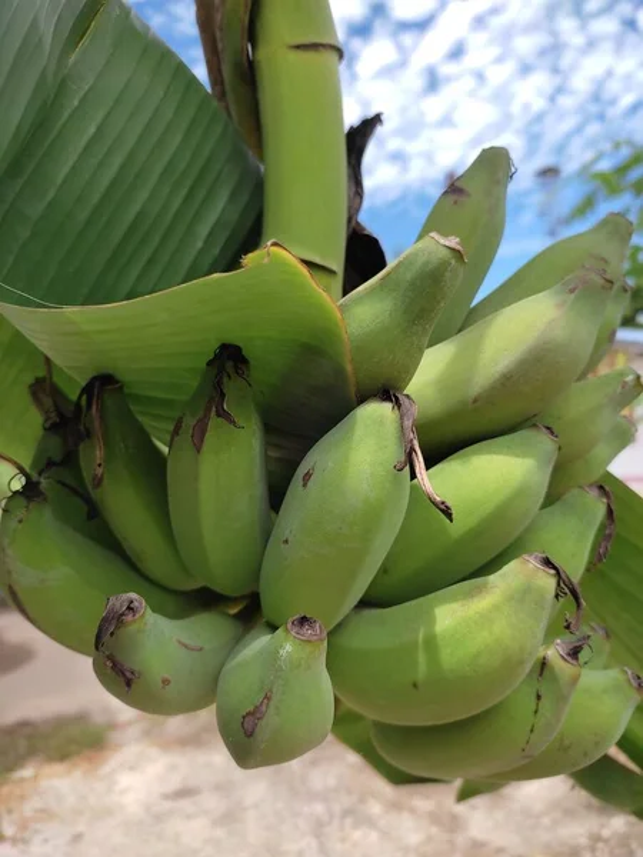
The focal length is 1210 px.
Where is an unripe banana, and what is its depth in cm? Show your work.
Pixel: (446, 646)
Edges: (337, 694), (575, 592)
Apparent span = sqrt((575 - 337)^2 + (694 - 592)^2) = 259 px
Physical span ≈ 11.1 cm
Distance = focal length * physical span / apparent span = 1210 * 11.1 / 259 = 51.9 cm
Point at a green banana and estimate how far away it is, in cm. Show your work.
Pixel: (219, 479)
Edges: (219, 347), (225, 593)
Apparent span = sqrt((225 - 219)^2 + (593 - 347)^2) = 246 px
Physical span ≈ 10.7 cm
Distance = focal length * physical span / apparent span = 1210 * 10.7 / 246 = 52.6 cm
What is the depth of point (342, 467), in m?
0.496
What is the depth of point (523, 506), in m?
0.556
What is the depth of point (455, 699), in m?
0.520
